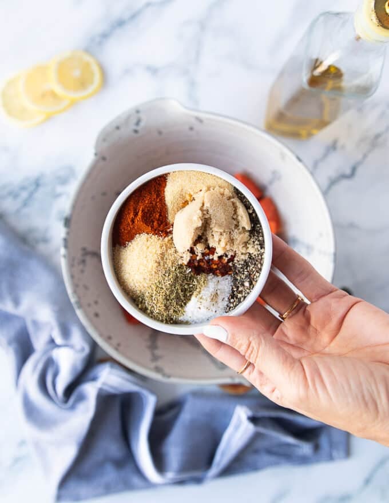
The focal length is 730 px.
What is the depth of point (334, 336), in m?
0.637
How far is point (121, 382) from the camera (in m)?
0.735
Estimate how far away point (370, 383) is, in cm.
55.7
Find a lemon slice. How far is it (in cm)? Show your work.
Location: (75, 75)
Endpoints: (50, 68), (102, 82)
Size in the image = sqrt((102 - 50)**2 + (82 - 68)**2) = 54 px
Actual size ~ 5.5 cm
Distance = focal length * actual size / size in the image = 730 * 5.5 / 54 = 74.4 cm
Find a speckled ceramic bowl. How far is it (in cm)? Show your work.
Location: (146, 154)
Endpoints: (95, 339), (246, 127)
Size in the image = sqrt((246 - 95)**2 + (339 - 127)**2) = 260 px
Actual size ~ 24.3 cm
Distance = focal length * actual size / size in the image = 730 * 24.3 / 260 = 68.2 cm
